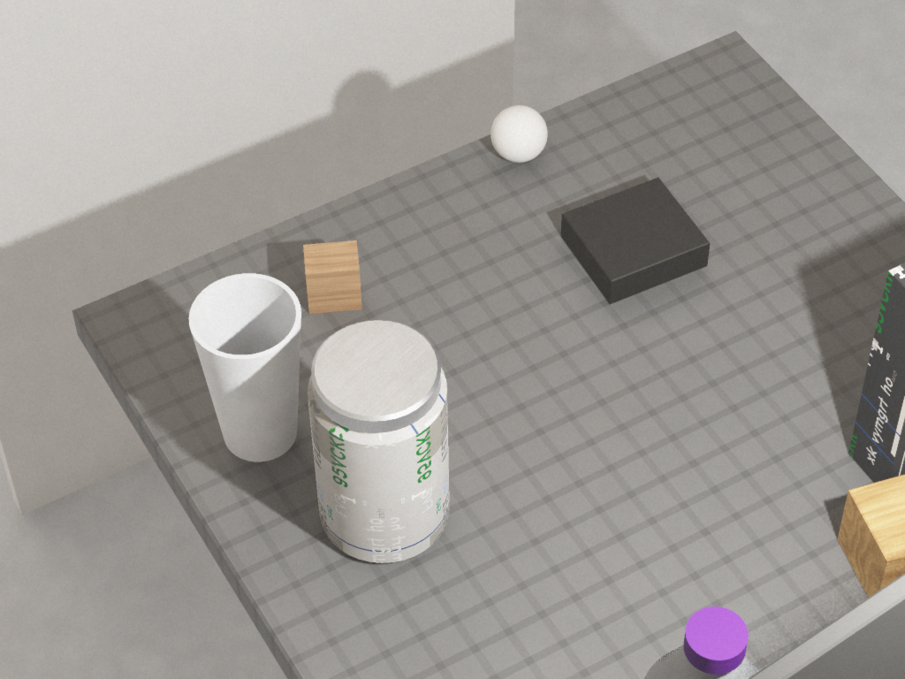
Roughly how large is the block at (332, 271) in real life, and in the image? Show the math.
Actual size ≈ 4.6 cm
Edges: (330, 242), (335, 310)
Apparent size = sqrt((335 - 330)^2 + (310 - 242)^2) = 68 px
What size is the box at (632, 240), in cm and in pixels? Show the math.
Actual size ≈ 8.1 cm
Edges: (578, 261), (689, 218)
Apparent size = sqrt((689 - 578)^2 + (261 - 218)^2) = 119 px
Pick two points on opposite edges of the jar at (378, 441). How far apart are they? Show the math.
Actual size ≈ 7.8 cm
Edges: (312, 443), (448, 439)
Apparent size = sqrt((448 - 312)^2 + (443 - 439)^2) = 136 px
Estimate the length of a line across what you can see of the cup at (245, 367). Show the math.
Actual size ≈ 5.8 cm
Edges: (202, 367), (299, 367)
Apparent size = 299 - 202 = 97 px
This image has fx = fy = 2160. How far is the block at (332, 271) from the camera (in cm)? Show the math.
Depth = focal length * actual size / apparent size = 2160 * 4.6 / 68 = 146.1 cm
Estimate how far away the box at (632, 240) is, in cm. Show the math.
Depth = focal length * actual size / apparent size = 2160 * 8.1 / 119 = 147.0 cm
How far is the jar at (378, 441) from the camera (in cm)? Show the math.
Depth = focal length * actual size / apparent size = 2160 * 7.8 / 136 = 123.9 cm
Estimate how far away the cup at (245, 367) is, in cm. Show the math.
Depth = focal length * actual size / apparent size = 2160 * 5.8 / 97 = 129.2 cm
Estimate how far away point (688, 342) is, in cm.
141.5
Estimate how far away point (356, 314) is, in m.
1.434
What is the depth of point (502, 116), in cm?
150.1
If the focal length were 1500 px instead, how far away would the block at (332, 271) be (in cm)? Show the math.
Depth = focal length * actual size / apparent size = 1500 * 4.6 / 68 = 101.5 cm
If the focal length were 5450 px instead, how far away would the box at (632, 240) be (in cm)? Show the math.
Depth = focal length * actual size / apparent size = 5450 * 8.1 / 119 = 371.0 cm
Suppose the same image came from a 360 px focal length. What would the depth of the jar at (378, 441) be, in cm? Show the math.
Depth = focal length * actual size / apparent size = 360 * 7.8 / 136 = 20.6 cm
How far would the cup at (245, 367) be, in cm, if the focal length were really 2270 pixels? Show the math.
Depth = focal length * actual size / apparent size = 2270 * 5.8 / 97 = 135.7 cm
